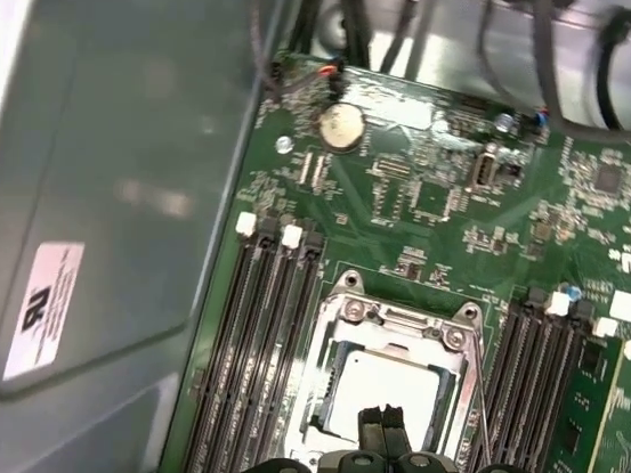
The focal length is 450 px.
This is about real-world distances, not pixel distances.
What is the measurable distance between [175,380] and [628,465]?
20.7cm

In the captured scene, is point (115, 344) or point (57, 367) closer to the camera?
point (57, 367)

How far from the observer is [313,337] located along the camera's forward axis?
205 millimetres

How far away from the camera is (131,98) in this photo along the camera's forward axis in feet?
0.38

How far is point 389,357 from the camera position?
196mm

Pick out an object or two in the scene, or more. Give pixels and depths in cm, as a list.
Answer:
- silver cpu cover (401, 321): 19.7 cm
- green motherboard (423, 205): 20.5 cm

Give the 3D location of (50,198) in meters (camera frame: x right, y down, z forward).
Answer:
(-0.055, -0.008, 0.096)

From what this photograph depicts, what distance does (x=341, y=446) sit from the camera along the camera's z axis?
19.6 cm

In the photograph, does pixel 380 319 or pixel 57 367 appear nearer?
pixel 57 367

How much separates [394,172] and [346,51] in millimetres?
68

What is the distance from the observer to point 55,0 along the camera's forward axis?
8.2 centimetres

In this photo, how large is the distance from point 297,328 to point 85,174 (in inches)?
4.83

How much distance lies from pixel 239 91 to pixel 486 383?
16.7 cm

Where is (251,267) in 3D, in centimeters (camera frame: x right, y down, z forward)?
(-2.9, 1.4, 20.6)

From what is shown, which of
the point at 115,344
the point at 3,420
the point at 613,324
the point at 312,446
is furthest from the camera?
the point at 312,446

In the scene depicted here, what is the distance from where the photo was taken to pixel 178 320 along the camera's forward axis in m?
0.19

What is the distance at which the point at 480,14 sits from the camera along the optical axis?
0.22 meters

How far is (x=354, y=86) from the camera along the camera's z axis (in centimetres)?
21.0
